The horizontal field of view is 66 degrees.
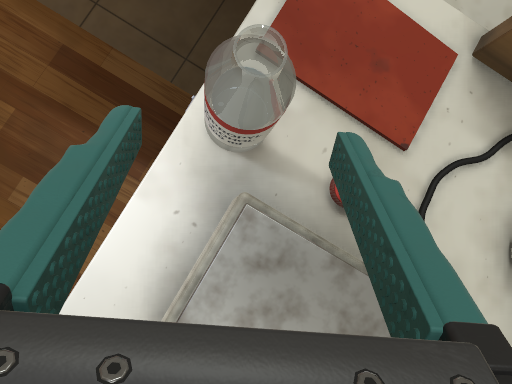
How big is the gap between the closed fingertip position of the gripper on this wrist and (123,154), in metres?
0.05

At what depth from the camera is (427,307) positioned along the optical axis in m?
0.09

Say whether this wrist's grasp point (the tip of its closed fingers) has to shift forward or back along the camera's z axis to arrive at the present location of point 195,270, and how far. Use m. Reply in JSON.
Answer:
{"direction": "forward", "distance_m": 0.079}

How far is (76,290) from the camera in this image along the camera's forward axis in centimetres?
29.9

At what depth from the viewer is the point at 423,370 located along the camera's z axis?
0.06 meters

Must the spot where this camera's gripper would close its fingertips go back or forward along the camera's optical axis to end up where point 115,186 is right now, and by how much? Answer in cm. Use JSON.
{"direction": "back", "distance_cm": 3.6}

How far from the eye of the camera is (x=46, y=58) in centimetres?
110.2

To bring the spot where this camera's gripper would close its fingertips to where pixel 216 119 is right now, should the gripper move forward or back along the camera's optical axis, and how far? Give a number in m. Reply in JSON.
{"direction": "forward", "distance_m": 0.081}

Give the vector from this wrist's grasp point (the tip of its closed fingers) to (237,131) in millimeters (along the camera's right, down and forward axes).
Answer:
(-5, -15, 81)

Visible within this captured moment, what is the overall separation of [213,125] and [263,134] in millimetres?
35

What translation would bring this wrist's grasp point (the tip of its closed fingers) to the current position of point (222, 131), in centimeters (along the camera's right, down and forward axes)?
(-1.6, -1.8, 9.7)

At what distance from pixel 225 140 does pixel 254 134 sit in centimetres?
3.6

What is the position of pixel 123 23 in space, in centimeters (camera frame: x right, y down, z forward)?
(-38.5, -49.0, 113.9)

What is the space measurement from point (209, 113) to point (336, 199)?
13.1cm

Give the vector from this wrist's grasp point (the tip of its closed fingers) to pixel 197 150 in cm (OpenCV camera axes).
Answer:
(-4.1, -1.1, 15.3)

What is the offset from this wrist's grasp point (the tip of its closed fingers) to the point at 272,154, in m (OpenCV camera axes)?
(0.021, -0.008, 0.161)

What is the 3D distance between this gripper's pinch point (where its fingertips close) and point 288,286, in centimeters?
10.9

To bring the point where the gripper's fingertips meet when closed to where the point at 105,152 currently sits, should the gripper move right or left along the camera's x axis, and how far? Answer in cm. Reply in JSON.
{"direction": "left", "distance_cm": 4.1}

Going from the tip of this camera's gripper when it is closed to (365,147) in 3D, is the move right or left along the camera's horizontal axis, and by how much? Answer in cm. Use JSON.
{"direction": "right", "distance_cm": 5.0}

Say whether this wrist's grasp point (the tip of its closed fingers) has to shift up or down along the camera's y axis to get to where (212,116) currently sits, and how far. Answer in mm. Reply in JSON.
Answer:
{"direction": "up", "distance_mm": 25}
